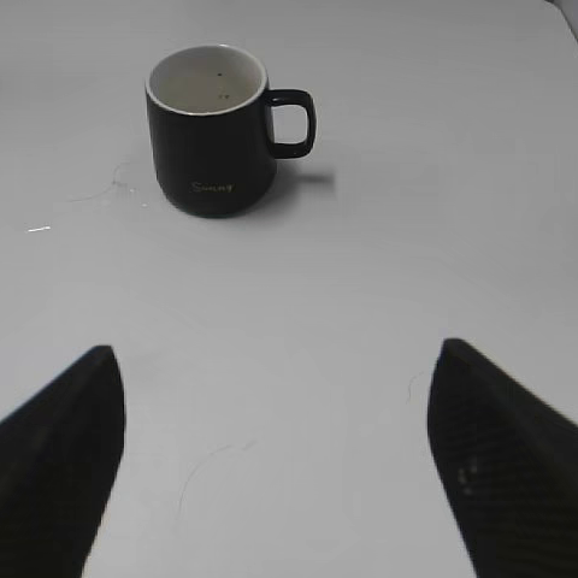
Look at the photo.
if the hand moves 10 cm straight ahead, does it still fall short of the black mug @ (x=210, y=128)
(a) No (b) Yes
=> (b)
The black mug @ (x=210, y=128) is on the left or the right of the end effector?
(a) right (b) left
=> (b)
